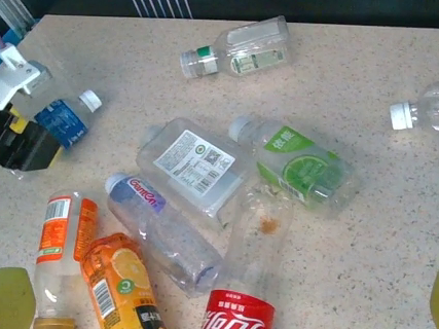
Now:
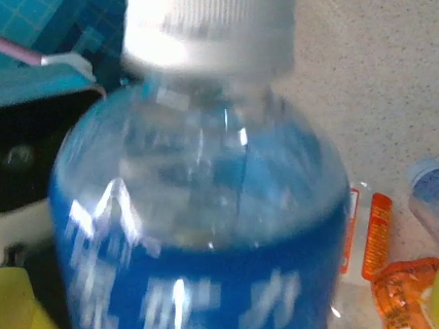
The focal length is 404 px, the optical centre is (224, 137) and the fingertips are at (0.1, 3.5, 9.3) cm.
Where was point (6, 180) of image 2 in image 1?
out of view
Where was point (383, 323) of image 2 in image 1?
[88, 283]
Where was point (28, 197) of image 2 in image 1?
out of view
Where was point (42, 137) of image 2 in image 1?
out of view
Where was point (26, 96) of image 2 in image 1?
out of view
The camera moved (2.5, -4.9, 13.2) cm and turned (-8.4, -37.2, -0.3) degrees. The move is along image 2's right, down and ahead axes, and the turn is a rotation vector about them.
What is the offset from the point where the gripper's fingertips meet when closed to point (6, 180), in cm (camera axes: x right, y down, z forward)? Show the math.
In image 1: out of view, so can't triangulate
Estimated depth ≈ 12.7 cm
Right of the camera = (x - centre x) · depth / focal length = (6 - 224) · 12.7 / 404 = -6.9 cm
Down from the camera = (y - centre y) · depth / focal length = (180 - 137) · 12.7 / 404 = 1.4 cm
Offset = (right, down, depth) - fingertips = (-6.9, 1.4, 12.7) - (0.1, 3.5, 9.3) = (-7.0, -2.1, 3.4) cm
Between the fingers? no
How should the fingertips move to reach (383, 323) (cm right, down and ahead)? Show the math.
In image 1: (88, 283)
Lens distortion: small
Without the rotation = (88, 283) rotated by (8.4, 37.2, 0.3) degrees = (360, 217)
Disparity in y = 217 - 323 = -106 px
Pixels from centre = 217 - 137 = 80 px
Depth = (focal length · move down - pixels from centre · move ahead) / disparity = (404 · (-4.9) - 80 · 13.2) / (-106) = (-1979.6 - 1056) / (-106) = -3035.6 / (-106) = 28.6 cm
Right of the camera ≈ 11.5 cm
Down from the camera ≈ 13.3 cm
Offset = (right, down, depth) - fingertips = (11.5, 13.3, 28.6) - (0.1, 3.5, 9.3) = (11.4, 9.8, 19.3) cm
Between the fingers? no
